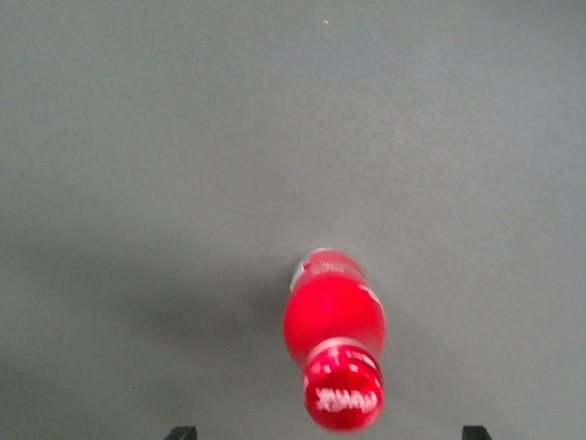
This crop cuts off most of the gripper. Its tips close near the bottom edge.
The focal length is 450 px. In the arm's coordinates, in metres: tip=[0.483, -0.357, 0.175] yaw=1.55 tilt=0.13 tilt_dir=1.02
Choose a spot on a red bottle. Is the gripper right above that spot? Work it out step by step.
Red bottle: at (333, 319)
Spot straight below the gripper: (322, 413)
Offset right in the picture ≈ 0.007 m
Offset up in the picture ≈ 0.025 m
Picture right, in the arm's axes = (cos(yaw), sin(yaw)) = (cos(1.55), sin(1.55)) = (0.021, 1.000)
Picture up, in the arm's axes = (-sin(yaw), cos(yaw)) = (-1.000, 0.021)
Move = offset right × picture right + offset up × picture up = 0.007 × (0.021, 1.000) + 0.025 × (-1.000, 0.021) = (-0.025, 0.008) m
New position = tip + move = (0.483, -0.357) + (-0.025, 0.008) = (0.458, -0.349) m
Distance to move = √((-0.025)² + 0.008²) = 0.026 m
Lined up (within 0.02 m)? 0.026 ≥ 0.02, so no
